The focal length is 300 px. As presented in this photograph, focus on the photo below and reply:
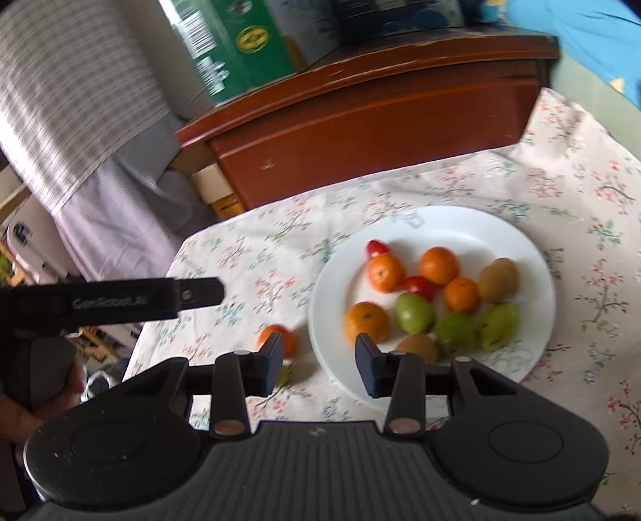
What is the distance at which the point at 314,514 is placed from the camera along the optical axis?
1.38 inches

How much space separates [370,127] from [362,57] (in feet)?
0.29

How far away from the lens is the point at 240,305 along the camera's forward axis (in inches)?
12.46

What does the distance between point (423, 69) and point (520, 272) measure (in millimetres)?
229

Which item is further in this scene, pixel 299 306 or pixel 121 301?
pixel 299 306

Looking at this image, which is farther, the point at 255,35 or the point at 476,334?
the point at 255,35

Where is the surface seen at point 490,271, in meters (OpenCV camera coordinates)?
(0.121, 0.001, 0.182)

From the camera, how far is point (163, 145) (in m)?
0.53

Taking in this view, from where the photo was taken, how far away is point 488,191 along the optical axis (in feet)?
0.94

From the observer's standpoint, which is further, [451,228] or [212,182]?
[212,182]

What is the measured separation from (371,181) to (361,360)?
285 millimetres

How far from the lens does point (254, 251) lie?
37.3 centimetres

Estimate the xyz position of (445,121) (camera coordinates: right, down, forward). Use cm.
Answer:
(15.1, -17.5, 29.7)

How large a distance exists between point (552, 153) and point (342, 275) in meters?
0.29

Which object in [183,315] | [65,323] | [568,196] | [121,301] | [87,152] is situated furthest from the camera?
[87,152]

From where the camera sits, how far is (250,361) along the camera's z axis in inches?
3.87

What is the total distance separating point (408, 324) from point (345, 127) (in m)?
0.24

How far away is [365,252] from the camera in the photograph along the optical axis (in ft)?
0.93

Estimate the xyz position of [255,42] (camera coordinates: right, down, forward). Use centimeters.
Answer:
(-6.4, -23.9, 24.1)

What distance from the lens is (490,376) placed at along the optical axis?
7.2 centimetres

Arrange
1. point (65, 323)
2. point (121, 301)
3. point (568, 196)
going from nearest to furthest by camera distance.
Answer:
point (65, 323)
point (121, 301)
point (568, 196)

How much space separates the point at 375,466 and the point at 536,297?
20.6cm

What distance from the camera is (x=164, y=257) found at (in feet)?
1.86
